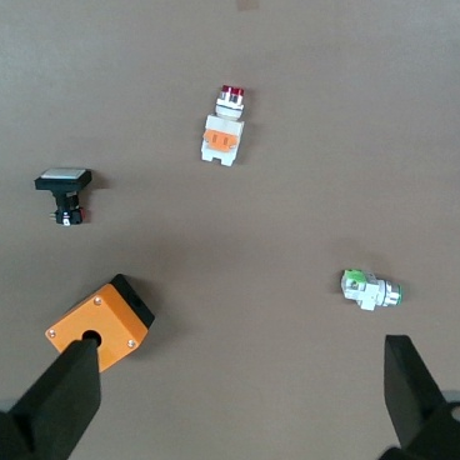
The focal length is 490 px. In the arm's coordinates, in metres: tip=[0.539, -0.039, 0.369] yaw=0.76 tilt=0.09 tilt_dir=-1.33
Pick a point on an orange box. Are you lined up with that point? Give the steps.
Orange box: pixel (114, 316)
Spot straight below the gripper: (281, 163)
Gap right in the image ~ -0.177 m
Gap up in the image ~ -0.150 m
Image right, in the arm's axes = (cos(yaw), sin(yaw)) = (cos(0.76), sin(0.76)) = (0.725, 0.689)
Image up, in the arm's axes = (-sin(yaw), cos(yaw)) = (-0.689, 0.725)
Move = gap right * image right + gap up * image up = -0.177 * (0.725, 0.689) + (-0.150) * (-0.689, 0.725) = (-0.025, -0.231) m
New position = tip + move = (0.539, -0.039) + (-0.025, -0.231) = (0.514, -0.270) m
Length of the move = sqrt((-0.025)**2 + (-0.231)**2) = 0.232 m
Lined up (within 0.02 m)? 0.232 >= 0.02, so no
